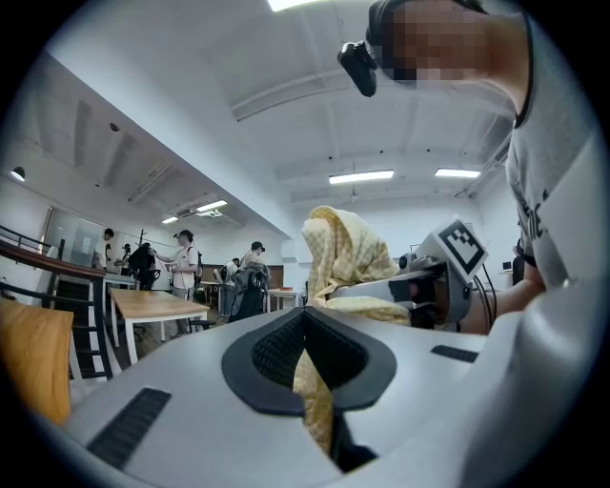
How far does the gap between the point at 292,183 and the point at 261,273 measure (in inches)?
103.32

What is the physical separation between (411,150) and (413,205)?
1.514 metres

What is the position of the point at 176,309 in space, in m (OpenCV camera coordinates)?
(-1.073, 0.589, 0.909)

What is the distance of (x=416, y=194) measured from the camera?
3060 millimetres

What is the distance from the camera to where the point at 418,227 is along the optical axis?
9.833ft

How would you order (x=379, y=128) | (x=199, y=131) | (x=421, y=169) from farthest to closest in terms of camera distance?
(x=421, y=169) → (x=379, y=128) → (x=199, y=131)

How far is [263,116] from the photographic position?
5.826 feet

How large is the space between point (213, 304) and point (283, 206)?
3676 mm

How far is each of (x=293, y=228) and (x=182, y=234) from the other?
251.8 cm

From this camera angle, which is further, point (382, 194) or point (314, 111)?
point (382, 194)

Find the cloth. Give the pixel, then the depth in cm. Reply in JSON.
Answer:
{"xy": [342, 254], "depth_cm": 13.5}

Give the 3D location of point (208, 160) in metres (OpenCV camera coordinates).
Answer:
(-1.052, -0.883, 1.297)

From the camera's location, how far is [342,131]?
6.699 ft

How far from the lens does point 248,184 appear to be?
2023 millimetres

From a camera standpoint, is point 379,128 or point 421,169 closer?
point 379,128

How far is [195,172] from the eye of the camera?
1.216 metres

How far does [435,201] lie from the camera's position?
298.4 cm

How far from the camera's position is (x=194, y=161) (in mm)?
1133
